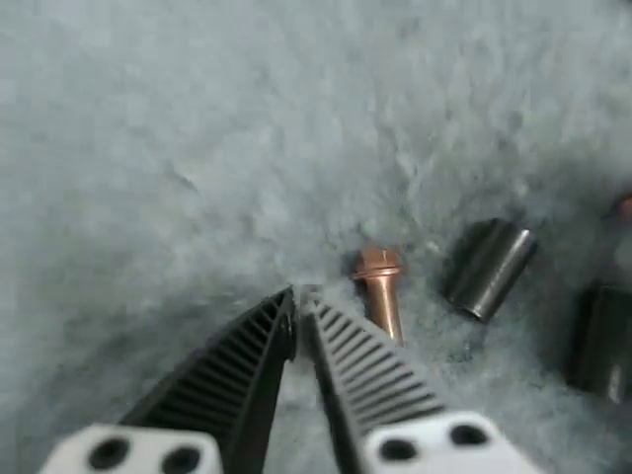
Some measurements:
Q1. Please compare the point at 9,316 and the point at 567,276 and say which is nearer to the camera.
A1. The point at 567,276

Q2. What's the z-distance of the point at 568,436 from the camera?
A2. 153 mm

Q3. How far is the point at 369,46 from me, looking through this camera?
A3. 210 mm

